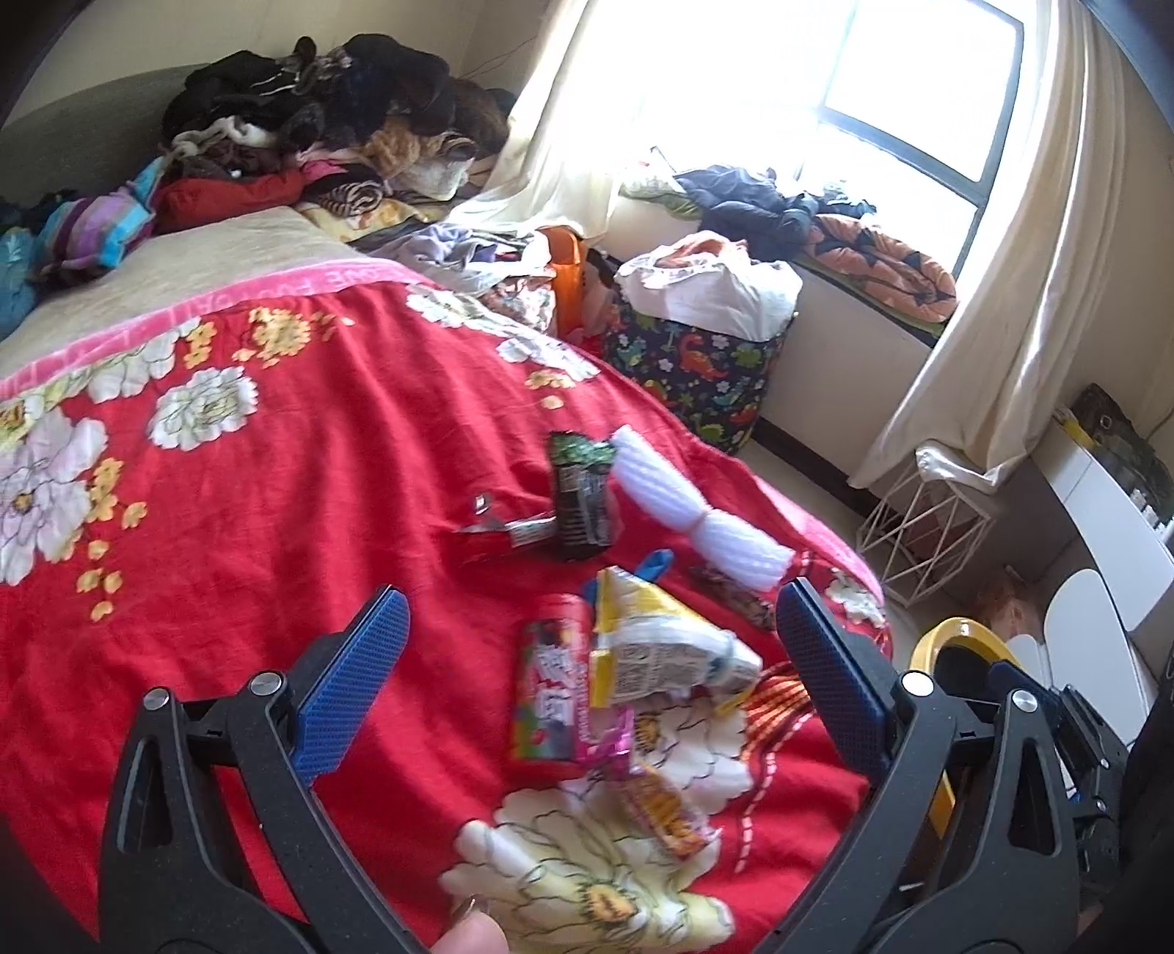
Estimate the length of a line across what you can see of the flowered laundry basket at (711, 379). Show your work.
Physical size ≈ 50.0 cm
Edges: (604, 335), (765, 390)
Apparent size = √((765 − 604)² + (390 − 335)²) = 170 px
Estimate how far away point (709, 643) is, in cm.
21.2
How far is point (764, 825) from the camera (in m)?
0.17
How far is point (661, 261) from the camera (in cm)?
112.0
